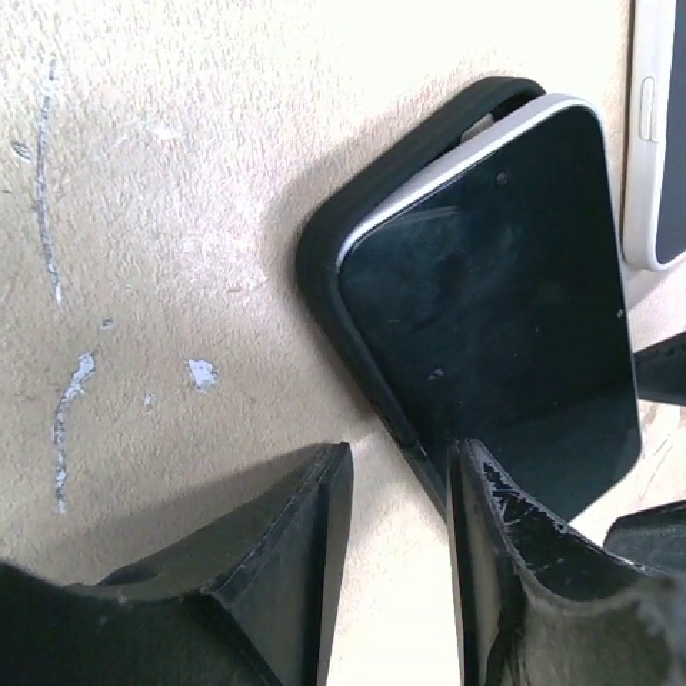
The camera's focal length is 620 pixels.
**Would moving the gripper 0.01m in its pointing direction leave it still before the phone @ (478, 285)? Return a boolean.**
true

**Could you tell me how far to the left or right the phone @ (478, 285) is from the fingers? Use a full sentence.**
Measured left/right from the fingertips, the phone @ (478, 285) sits 1.9cm to the right.

